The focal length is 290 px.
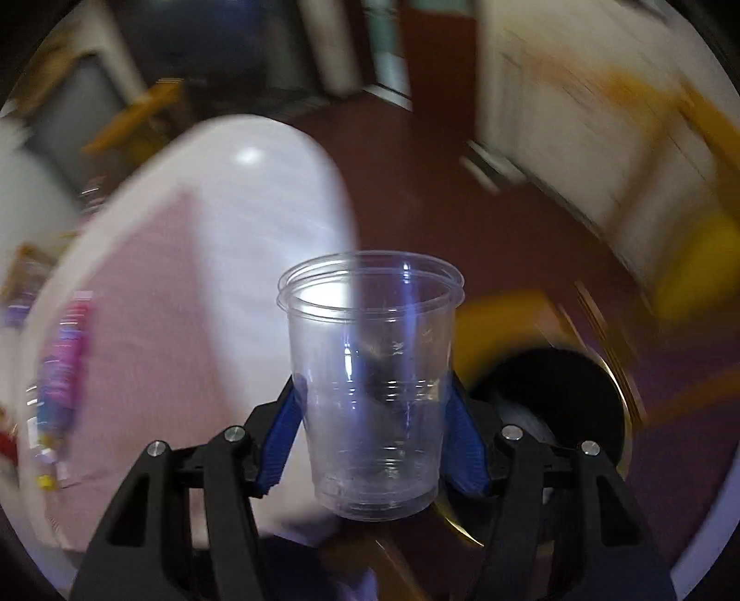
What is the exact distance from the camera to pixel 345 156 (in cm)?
164.5

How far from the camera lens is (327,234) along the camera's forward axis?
243 millimetres

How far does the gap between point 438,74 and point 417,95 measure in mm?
342

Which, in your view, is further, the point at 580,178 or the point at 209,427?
the point at 580,178

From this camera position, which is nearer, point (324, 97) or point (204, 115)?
point (204, 115)

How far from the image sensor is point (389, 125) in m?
1.786

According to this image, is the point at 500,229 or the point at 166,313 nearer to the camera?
the point at 166,313

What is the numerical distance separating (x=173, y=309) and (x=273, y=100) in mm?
2876

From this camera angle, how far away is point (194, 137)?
50.9 cm

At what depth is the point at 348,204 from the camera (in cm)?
140.8

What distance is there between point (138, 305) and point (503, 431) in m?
0.359

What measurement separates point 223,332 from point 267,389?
6.7 cm

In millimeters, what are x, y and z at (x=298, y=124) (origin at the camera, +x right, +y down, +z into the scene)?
(-673, -1601, 2072)

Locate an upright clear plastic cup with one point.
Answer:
(370, 370)

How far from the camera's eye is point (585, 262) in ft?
3.388

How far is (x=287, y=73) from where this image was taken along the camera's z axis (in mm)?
1974

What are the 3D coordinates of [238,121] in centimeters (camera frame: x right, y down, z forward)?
(-29.5, -39.8, 46.8)

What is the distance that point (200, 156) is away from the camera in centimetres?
41.4
